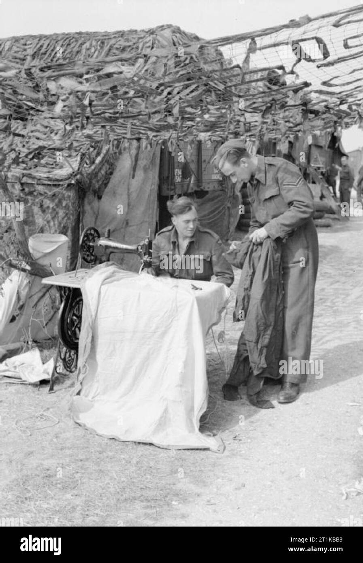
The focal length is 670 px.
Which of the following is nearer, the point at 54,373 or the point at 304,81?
the point at 54,373

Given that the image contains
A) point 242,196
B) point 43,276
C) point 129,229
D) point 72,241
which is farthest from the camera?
point 242,196

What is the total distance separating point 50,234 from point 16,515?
3408 mm

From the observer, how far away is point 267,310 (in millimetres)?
4949

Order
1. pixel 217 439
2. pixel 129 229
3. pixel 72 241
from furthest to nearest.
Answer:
pixel 129 229, pixel 72 241, pixel 217 439

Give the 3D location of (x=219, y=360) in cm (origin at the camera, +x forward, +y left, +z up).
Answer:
(611, -35, -72)

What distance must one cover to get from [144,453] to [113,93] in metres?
3.87

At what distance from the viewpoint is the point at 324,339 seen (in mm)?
6781

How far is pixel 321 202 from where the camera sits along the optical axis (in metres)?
18.4

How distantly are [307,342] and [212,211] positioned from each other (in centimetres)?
767

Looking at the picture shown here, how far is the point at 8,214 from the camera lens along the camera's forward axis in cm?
691

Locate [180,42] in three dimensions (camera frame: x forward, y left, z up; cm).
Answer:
(1331, 1, 476)

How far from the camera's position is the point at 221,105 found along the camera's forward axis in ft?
27.7

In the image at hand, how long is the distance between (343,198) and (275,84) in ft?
43.5

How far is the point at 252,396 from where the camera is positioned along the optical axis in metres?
5.11

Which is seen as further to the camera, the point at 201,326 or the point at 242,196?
the point at 242,196

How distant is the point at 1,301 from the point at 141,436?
2345mm

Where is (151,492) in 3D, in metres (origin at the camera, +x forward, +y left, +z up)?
(3.80, 0.17, -1.20)

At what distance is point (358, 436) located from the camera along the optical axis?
14.8ft

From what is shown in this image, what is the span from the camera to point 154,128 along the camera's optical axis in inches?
353

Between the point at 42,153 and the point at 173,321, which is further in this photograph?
the point at 42,153

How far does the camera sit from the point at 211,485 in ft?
12.8

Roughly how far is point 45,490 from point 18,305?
2.67m
